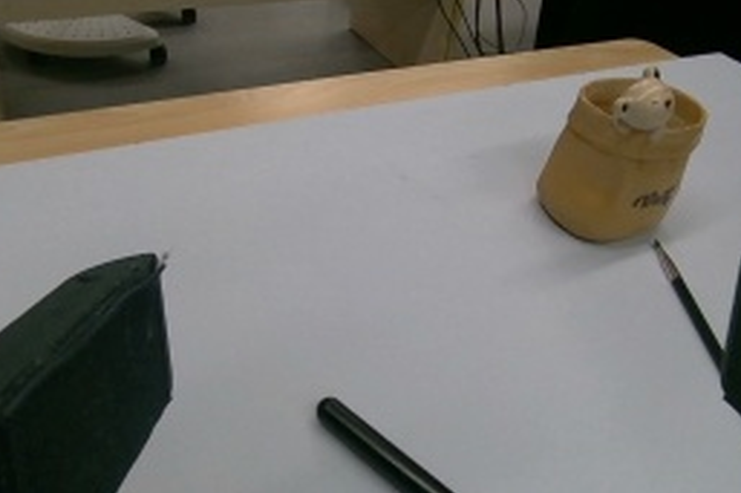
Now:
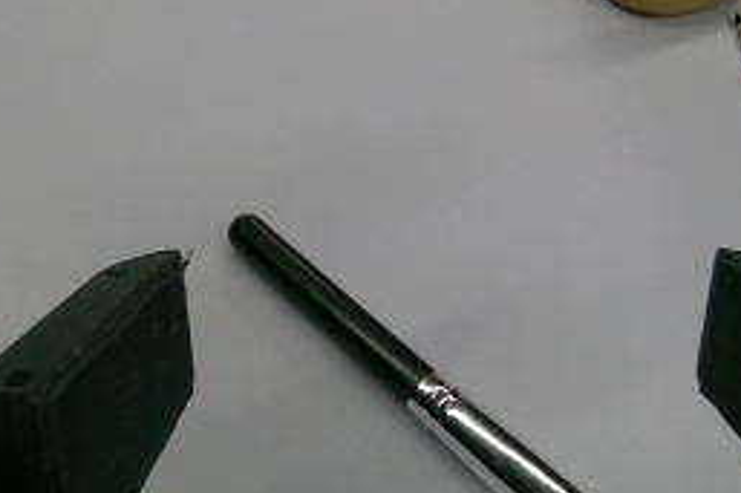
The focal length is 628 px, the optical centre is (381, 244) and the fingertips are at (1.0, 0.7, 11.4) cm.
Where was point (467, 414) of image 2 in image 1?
out of view
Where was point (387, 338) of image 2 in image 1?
[437, 484]
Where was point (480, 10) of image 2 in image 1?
[472, 238]
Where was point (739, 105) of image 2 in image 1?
[661, 308]
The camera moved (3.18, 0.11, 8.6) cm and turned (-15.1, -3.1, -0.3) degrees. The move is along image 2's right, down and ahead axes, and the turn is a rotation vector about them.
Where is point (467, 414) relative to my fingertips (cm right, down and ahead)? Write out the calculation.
Match in image 1: out of view, so can't triangulate
Depth by eye ≈ 15.4 cm
Right of the camera = (x − centre x) × depth ÷ focal length = (467 − 381) × 15.4 ÷ 628 = 2.1 cm
Down from the camera = (y − centre y) × depth ÷ focal length = (414 − 244) × 15.4 ÷ 628 = 4.2 cm
From the fingertips = (right, down, depth) − fingertips = (2.1, 4.2, 15.4) − (1.0, 0.7, 11.4) = (1.1, 3.5, 4.0) cm
If I closed now, would that point be between the fingertips? no
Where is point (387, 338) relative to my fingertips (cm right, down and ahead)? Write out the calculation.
Match in image 1: (437, 484)
Lens distortion: small
Without the rotation = (437, 484) rotated by (15.1, 3.1, 0.3) degrees = (466, 309)
Shift in x = 466 − 387 = 79 px
Pixels from centre = 466 − 381 = 85 px
Depth = (focal length × move right − pixels from centre × move ahead) ÷ shift = (628 × 3.18 − 85 × 8.6) ÷ 79 = (1997.04 − 731) ÷ 79 = 1266.04 ÷ 79 = 16.0 cm
Right of the camera = (x − centre x) × depth ÷ focal length = (387 − 381) × 16.0 ÷ 628 = 0.2 cm
Down from the camera = (y − centre y) × depth ÷ focal length = (338 − 244) × 16.0 ÷ 628 = 2.4 cm
From the fingertips = (right, down, depth) − fingertips = (0.2, 2.4, 16.0) − (1.0, 0.7, 11.4) = (-0.8, 1.7, 4.6) cm
If I closed now, would that point be between the fingertips? no
